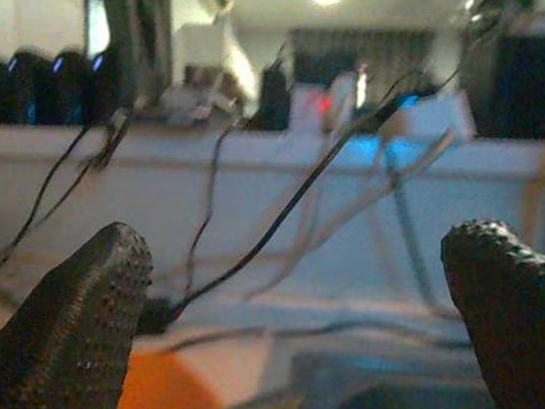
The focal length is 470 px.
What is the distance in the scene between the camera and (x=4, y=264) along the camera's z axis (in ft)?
1.896

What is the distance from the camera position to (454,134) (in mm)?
483

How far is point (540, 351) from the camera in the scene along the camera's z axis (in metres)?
0.069

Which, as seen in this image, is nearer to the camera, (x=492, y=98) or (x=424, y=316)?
(x=424, y=316)

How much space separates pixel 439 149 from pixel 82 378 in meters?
0.471

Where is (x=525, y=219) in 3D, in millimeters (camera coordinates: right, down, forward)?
(279, 17, 515)

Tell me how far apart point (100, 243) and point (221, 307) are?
490 millimetres

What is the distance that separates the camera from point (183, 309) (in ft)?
1.780

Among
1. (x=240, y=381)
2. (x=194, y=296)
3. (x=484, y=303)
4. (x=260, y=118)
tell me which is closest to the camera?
(x=484, y=303)

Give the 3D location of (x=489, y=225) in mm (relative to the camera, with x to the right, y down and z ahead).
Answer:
(42, 4, 91)

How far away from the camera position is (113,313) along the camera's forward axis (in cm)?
7.8

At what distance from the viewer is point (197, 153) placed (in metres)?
0.529

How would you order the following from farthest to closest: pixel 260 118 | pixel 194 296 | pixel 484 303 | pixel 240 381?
pixel 260 118 > pixel 194 296 > pixel 240 381 > pixel 484 303

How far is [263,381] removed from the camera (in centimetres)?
44.1

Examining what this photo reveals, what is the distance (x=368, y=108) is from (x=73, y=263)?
0.502 m

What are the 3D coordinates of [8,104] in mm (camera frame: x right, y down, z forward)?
(-361, -137, 624)

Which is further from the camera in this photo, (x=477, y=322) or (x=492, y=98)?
(x=492, y=98)

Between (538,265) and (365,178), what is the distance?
0.453m

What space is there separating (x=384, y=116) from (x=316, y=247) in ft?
0.549

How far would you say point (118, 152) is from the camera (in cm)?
53.9

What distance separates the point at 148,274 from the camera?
9.9cm

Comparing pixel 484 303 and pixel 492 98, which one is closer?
pixel 484 303

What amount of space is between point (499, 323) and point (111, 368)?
2.63 inches
